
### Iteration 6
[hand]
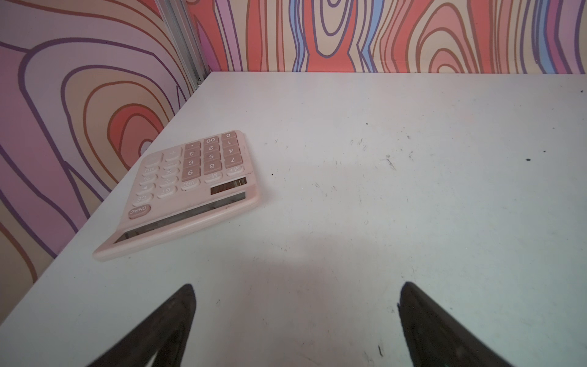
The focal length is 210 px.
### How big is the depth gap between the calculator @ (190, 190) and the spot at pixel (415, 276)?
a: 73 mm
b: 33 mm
b: 33 mm

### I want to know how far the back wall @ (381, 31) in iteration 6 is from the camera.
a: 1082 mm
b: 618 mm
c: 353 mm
c: 353 mm

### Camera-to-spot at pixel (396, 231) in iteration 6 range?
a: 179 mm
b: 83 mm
a: 179 mm


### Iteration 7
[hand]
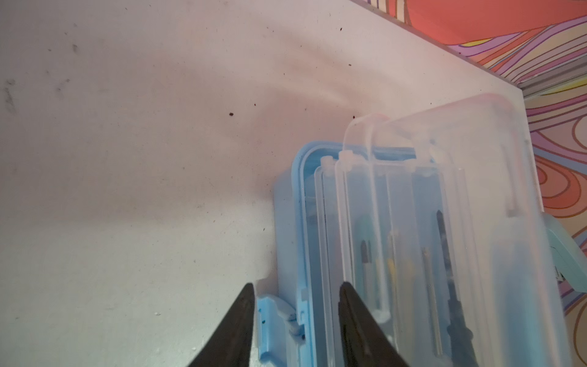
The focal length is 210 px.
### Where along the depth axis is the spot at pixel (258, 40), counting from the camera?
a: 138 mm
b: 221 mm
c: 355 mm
b: 221 mm

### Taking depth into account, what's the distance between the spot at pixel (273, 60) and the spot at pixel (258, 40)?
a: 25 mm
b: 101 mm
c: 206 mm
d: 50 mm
a: 25 mm

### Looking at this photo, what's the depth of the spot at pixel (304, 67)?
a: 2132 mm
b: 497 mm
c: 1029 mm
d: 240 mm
d: 240 mm

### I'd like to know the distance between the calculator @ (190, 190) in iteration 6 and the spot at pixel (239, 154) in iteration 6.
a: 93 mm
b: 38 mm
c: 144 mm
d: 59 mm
d: 59 mm

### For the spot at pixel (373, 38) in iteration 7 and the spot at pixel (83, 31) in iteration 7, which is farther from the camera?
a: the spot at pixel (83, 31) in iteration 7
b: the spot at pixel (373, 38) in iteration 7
b: the spot at pixel (373, 38) in iteration 7

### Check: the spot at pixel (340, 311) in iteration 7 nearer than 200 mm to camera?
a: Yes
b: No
a: Yes

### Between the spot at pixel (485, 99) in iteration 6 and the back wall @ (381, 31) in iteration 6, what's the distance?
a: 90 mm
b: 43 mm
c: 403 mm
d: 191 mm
d: 191 mm

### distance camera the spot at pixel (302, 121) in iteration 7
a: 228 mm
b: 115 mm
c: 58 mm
a: 228 mm

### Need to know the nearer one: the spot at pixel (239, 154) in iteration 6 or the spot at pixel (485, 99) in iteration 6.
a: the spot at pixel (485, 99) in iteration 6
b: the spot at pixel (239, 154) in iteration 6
b: the spot at pixel (239, 154) in iteration 6

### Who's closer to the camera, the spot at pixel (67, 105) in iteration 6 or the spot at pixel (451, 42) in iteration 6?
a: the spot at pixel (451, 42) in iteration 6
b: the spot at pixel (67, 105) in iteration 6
b: the spot at pixel (67, 105) in iteration 6

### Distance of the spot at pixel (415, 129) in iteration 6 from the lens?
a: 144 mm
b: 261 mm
b: 261 mm

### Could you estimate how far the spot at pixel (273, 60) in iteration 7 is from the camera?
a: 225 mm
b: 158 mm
a: 225 mm

